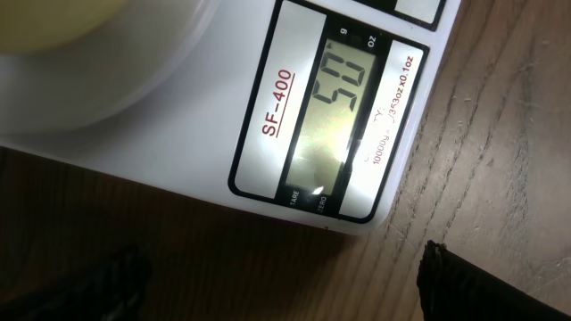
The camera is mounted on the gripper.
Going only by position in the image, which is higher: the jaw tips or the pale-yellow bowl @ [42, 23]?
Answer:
the pale-yellow bowl @ [42, 23]
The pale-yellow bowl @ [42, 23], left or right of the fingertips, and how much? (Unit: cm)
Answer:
left by 6.2 centimeters
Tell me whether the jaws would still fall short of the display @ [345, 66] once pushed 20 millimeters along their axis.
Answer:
yes
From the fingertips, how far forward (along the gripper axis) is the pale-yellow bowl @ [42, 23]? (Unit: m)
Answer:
approximately 0.011 meters
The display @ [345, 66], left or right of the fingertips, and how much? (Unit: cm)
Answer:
right by 2.1 centimeters
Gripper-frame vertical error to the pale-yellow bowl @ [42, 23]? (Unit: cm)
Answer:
up by 7.2 centimeters
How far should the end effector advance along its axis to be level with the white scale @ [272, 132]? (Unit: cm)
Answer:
approximately 2.3 centimeters
